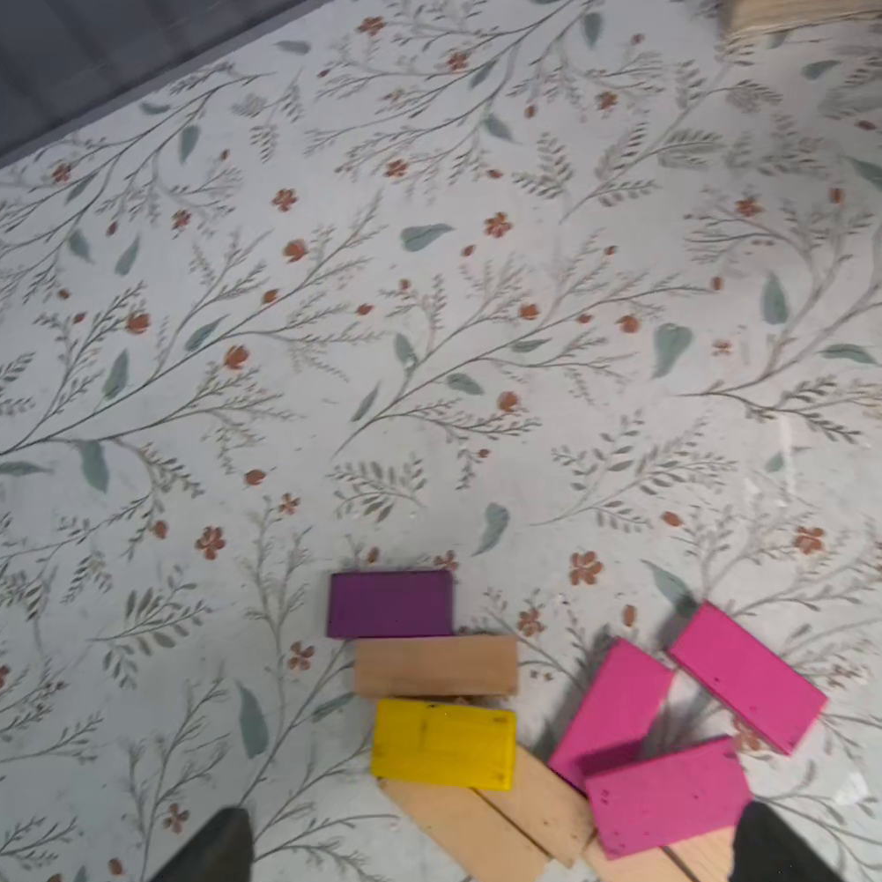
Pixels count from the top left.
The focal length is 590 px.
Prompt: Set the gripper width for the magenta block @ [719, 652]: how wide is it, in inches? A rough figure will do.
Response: 1 in.

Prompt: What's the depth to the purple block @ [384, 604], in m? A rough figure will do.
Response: 0.28 m.

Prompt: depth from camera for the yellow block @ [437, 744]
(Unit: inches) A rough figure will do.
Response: 10 in.

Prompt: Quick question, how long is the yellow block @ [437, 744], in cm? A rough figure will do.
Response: 6 cm.

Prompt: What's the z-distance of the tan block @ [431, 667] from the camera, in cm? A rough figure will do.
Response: 27 cm.

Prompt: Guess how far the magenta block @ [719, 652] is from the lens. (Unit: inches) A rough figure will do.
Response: 10 in.

